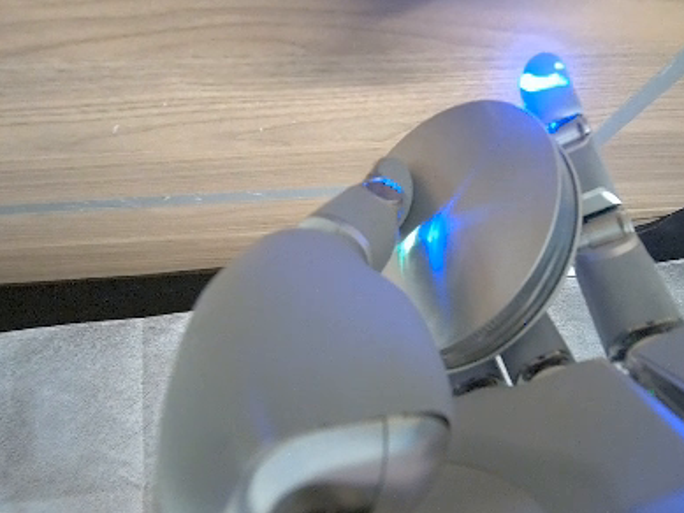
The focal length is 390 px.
How far is pixel (x=262, y=160) from where the picture was taken?
Answer: 29.0 cm
Guess how far pixel (x=88, y=20) is from the lens.
Answer: 17.6 cm
Estimate the camera's range to pixel (x=208, y=215).
Answer: 38.3 cm
